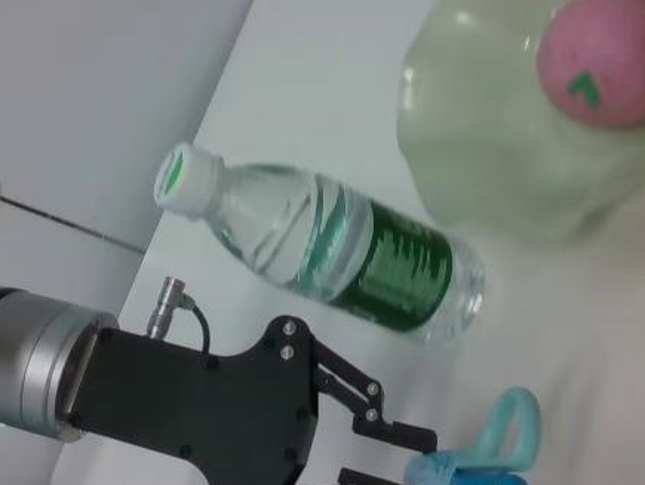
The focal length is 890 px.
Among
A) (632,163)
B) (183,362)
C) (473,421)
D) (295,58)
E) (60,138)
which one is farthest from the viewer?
(60,138)

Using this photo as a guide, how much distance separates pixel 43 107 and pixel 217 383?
0.564 metres

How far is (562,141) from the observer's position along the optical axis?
18.15 inches

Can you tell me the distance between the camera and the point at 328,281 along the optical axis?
16.75 inches

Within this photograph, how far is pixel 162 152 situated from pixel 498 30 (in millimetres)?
480

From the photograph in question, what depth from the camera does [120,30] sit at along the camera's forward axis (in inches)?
33.38

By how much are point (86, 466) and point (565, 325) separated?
52.4cm

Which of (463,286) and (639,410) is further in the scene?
(463,286)

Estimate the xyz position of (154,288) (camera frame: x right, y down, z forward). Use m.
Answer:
(-0.155, 0.043, 0.826)

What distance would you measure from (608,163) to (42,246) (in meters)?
0.599

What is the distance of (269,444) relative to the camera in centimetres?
34.0

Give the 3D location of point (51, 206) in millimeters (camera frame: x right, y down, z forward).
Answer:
(-264, -35, 865)

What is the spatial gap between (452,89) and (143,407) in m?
0.249

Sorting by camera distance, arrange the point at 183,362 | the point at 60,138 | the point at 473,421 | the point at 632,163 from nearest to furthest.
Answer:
1. the point at 183,362
2. the point at 632,163
3. the point at 473,421
4. the point at 60,138

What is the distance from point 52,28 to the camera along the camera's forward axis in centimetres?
81.9

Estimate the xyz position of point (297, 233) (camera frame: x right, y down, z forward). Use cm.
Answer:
(-1.2, -0.4, 41.5)

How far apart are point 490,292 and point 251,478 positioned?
184mm

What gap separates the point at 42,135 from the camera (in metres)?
0.841

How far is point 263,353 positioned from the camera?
13.74 inches

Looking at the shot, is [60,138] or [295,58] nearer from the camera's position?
[295,58]

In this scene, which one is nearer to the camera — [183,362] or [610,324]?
[183,362]

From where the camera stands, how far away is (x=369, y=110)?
24.92 inches

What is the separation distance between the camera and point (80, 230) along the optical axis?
886mm
